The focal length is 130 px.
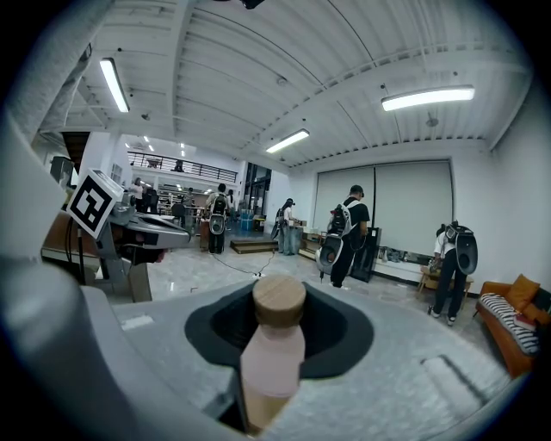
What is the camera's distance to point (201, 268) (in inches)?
83.77

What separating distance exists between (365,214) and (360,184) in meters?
2.144

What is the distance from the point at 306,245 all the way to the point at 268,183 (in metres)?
3.616

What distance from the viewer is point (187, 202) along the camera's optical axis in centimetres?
438.6

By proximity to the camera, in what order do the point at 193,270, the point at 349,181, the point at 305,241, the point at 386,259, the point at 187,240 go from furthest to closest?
the point at 305,241 → the point at 349,181 → the point at 386,259 → the point at 193,270 → the point at 187,240

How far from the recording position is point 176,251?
8.474 ft

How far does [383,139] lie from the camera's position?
7.418 feet

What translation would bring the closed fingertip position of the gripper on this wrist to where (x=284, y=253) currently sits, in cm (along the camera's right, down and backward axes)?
(20.5, 111.1, -379.7)

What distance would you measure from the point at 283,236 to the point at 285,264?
3.586ft

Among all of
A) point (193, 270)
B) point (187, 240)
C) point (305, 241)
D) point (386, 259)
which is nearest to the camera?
point (187, 240)

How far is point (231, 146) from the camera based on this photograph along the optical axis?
3595 mm

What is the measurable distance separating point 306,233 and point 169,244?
408.6 centimetres

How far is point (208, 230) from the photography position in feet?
10.233

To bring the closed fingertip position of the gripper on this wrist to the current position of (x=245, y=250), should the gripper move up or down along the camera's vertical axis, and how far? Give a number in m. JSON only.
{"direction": "down", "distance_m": 0.917}

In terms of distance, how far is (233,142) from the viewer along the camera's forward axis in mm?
3391

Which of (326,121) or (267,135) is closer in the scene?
(326,121)

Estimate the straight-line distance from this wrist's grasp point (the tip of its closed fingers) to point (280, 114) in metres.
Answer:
2.890

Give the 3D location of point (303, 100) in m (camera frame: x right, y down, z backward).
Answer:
(0.425, -1.943, -1.722)

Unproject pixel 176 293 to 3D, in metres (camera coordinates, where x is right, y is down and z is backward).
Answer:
(-1.301, 0.994, -1.265)

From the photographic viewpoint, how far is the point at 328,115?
6.515 feet

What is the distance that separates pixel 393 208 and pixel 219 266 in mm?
4132

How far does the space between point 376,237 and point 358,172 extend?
79.81 inches

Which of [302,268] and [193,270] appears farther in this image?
[302,268]

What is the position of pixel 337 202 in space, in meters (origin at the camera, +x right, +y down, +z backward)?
(1.841, -0.408, -3.767)

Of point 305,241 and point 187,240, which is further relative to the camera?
point 305,241

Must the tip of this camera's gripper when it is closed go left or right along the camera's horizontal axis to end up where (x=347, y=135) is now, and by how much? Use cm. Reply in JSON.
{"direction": "right", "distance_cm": 161.0}

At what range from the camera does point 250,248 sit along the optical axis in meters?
3.740
